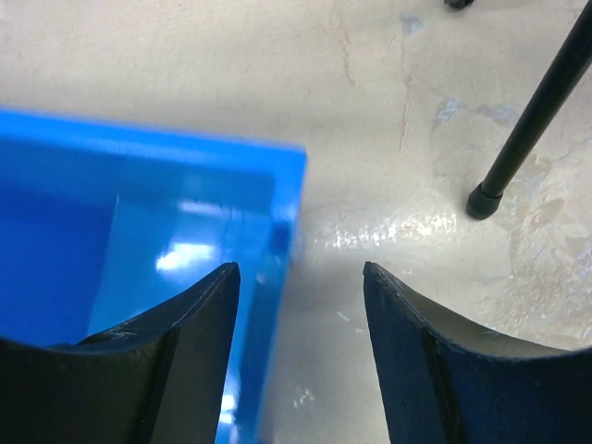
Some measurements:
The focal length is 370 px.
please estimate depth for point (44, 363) 43 mm
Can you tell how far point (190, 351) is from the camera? 87 mm
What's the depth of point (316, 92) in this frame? 261 mm
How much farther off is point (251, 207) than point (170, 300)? 131 mm
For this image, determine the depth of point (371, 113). 257 mm
